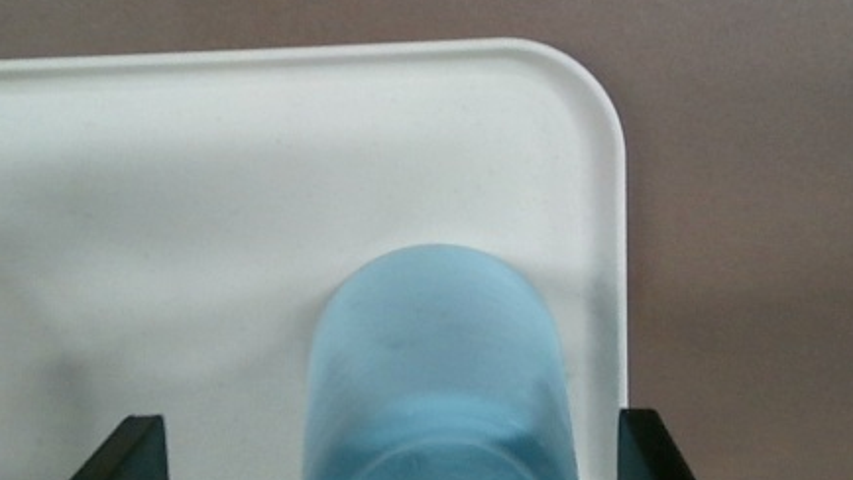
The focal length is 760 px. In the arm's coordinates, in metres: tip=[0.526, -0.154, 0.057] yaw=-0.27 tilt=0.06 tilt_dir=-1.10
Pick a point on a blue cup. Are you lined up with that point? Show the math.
Blue cup: pixel (439, 447)
Where the gripper would land: (396, 426)
Gap right in the picture ≈ 0.009 m
Gap up in the picture ≈ 0.010 m (measured in the arm's xy plane; from this camera angle, the point appears below the landing spot)
Picture right, in the arm's axes = (cos(yaw), sin(yaw)) = (cos(-0.27), sin(-0.27)) = (0.964, -0.267)
Picture up, in the arm's axes = (-sin(yaw), cos(yaw)) = (0.267, 0.964)
Move = gap right × picture right + gap up × picture up = 0.009 × (0.964, -0.267) + 0.010 × (0.267, 0.964) = (0.011, 0.007) m
Goal = tip + move = (0.526, -0.154) + (0.011, 0.007) = (0.537, -0.147) m
Length of the move = √(0.011² + 0.007²) = 0.013 m
Lined up (within 0.02 m)? 0.013 < 0.02, so yes
